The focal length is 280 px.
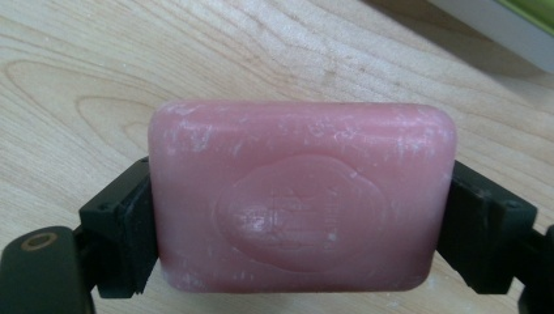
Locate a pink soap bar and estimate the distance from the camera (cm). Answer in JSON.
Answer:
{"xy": [301, 196], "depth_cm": 6.9}

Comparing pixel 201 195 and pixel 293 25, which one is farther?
pixel 293 25

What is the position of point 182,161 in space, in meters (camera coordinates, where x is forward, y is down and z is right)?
(0.067, 0.001, -0.022)

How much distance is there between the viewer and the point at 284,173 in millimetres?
68

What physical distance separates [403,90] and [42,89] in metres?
0.154

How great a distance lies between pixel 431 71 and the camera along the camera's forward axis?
0.403ft

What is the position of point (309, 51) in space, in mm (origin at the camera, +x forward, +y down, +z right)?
(119, -45, 14)

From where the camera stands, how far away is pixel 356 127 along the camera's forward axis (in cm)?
6.6

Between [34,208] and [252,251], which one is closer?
[252,251]

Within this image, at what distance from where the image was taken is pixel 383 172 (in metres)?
0.069

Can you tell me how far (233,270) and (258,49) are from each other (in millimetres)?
87

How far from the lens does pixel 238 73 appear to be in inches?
4.72

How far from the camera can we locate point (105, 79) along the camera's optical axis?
4.64 inches

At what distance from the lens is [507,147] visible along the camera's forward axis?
0.130m

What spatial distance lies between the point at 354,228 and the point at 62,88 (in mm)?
128

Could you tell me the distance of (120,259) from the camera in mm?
64

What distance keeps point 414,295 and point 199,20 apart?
6.46 inches
